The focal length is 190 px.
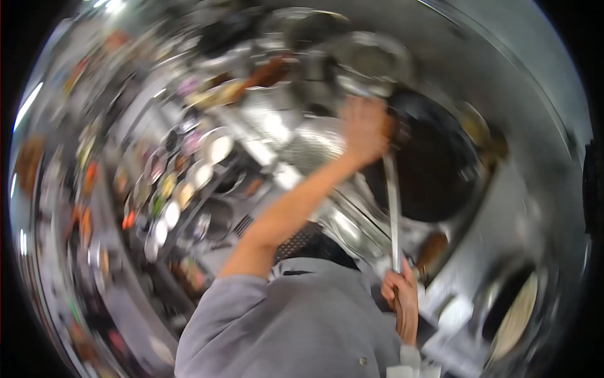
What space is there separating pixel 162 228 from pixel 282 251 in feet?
3.143

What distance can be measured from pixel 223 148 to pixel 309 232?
101.4cm

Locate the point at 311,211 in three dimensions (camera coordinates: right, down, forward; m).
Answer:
(0.013, 0.043, 0.368)

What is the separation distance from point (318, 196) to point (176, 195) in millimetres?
725

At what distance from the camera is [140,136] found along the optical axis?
1952 millimetres

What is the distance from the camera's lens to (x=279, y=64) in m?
0.670

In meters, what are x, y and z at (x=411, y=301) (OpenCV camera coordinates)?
(0.222, 0.232, 0.306)

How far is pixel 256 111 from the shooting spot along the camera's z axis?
0.847m

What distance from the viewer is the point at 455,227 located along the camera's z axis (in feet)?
1.921

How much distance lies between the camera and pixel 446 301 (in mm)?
517

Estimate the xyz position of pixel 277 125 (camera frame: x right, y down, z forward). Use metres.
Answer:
(-0.126, -0.296, 0.855)

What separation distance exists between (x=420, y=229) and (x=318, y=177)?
1.710 feet

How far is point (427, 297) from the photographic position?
55.4cm

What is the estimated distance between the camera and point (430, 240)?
0.619m

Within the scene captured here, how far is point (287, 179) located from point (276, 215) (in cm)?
39.6

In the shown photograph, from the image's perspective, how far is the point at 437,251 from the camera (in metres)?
0.605

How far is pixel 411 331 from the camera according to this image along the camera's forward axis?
0.295 meters

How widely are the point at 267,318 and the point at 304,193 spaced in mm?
219
